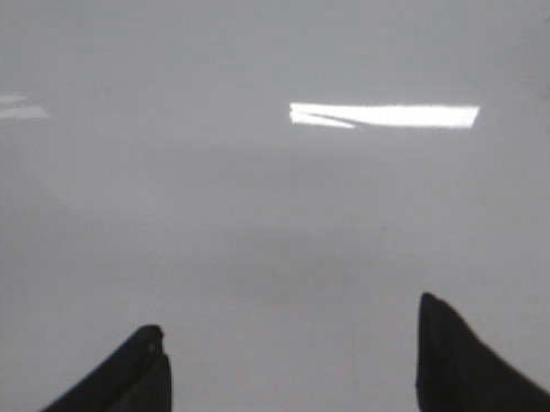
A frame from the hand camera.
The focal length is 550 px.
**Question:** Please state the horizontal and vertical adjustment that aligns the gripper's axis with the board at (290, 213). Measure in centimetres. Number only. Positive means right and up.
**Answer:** [-0.2, -5.9]

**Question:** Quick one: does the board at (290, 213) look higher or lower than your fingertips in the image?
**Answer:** higher

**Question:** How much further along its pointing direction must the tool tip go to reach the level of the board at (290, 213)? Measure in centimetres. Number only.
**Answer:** 24.5

